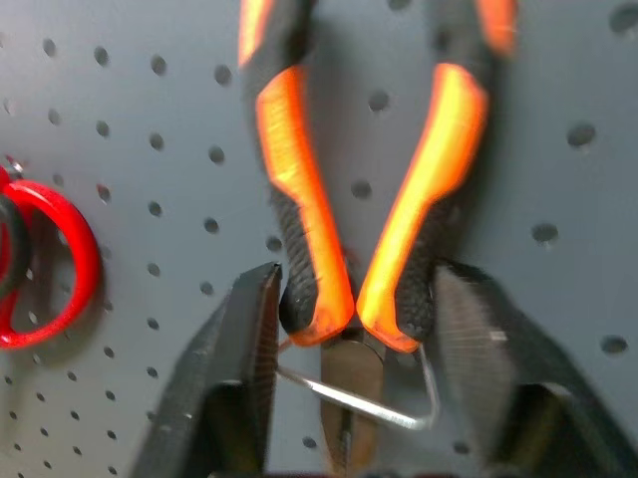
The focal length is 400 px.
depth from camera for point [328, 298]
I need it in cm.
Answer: approx. 9.3 cm
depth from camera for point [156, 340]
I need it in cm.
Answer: approx. 15.3 cm
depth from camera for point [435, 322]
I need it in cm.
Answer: approx. 9.7 cm
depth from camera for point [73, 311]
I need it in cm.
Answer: approx. 15.1 cm
